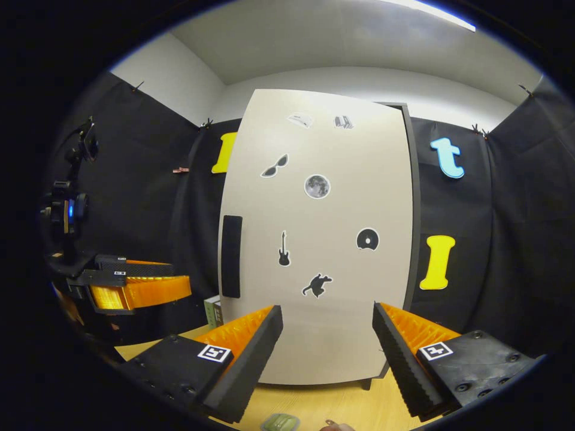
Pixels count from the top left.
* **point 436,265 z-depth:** 0.681 metres
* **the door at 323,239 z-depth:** 0.343 metres
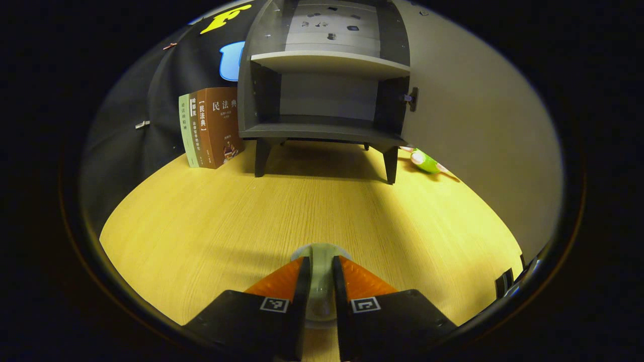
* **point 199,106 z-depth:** 0.310 metres
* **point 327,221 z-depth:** 0.278 metres
